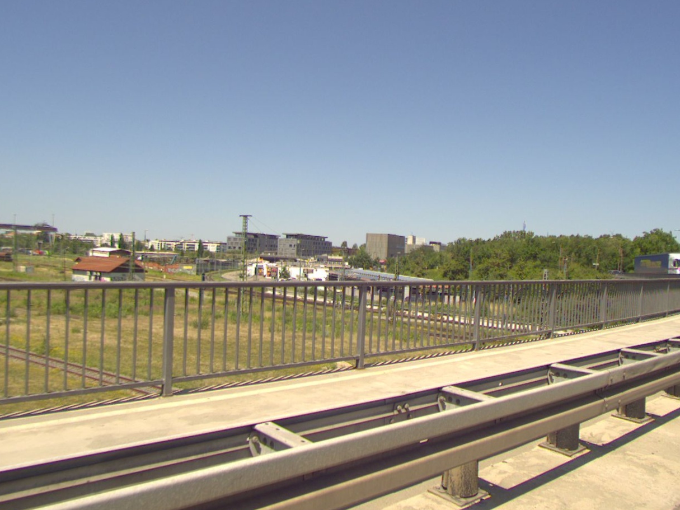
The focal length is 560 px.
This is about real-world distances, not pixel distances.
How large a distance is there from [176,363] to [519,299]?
4024 cm

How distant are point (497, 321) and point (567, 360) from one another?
1.18 m

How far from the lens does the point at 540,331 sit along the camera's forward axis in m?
9.25

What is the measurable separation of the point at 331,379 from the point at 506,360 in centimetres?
3566

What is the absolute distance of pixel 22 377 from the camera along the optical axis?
125 feet

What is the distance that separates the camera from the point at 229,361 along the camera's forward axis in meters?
47.2

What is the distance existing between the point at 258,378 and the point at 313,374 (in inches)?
175

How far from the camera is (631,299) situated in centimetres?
1221

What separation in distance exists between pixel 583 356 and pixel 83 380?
38.3 m

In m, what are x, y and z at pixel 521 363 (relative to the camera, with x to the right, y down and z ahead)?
(2.35, 1.35, 7.17)

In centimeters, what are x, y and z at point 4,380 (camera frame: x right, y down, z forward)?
(-2269, 817, 3745)

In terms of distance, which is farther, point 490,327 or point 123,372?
point 123,372

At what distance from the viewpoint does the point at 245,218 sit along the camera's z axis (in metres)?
76.4

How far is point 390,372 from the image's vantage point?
45.7 meters

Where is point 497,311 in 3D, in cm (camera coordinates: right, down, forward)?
(239, 83, 842)

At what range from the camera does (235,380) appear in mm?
40059

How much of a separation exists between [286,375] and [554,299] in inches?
1360

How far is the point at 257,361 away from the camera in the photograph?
48.0 metres

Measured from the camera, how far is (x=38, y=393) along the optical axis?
3475 cm

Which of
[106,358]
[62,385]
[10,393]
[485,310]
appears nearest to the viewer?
[485,310]

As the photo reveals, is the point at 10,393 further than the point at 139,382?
No

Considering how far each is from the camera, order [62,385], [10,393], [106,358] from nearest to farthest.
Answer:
[10,393] → [62,385] → [106,358]

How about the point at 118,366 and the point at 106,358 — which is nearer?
the point at 118,366
